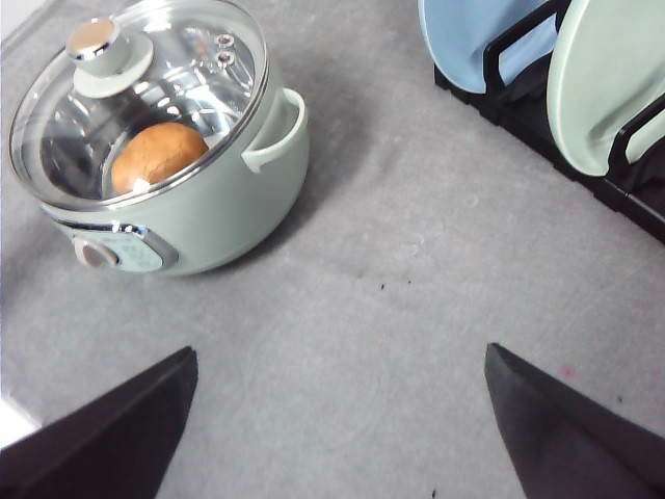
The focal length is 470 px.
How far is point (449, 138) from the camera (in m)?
0.486
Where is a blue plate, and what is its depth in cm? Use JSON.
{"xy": [458, 26], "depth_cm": 44.2}
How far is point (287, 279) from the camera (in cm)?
44.5
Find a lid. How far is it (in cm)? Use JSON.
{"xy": [183, 61], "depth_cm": 47.9}
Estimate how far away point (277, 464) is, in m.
0.367
